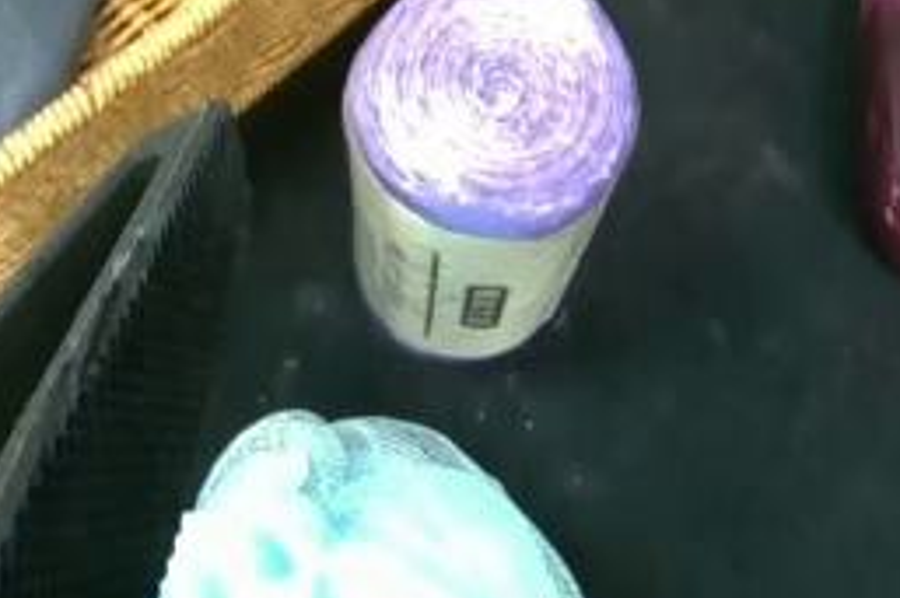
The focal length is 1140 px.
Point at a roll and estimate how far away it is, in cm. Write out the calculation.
Location: (495, 89)
Edge pixels: (351, 160), (625, 160)
Span in the image = 625 - 351 = 274 px
Actual span ≈ 5.8 cm
Depth = focal length · actual span / span in the image = 1140 · 5.8 / 274 = 24.1 cm
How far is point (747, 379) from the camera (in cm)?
34.1
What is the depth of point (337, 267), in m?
0.33
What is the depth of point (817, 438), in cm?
33.8
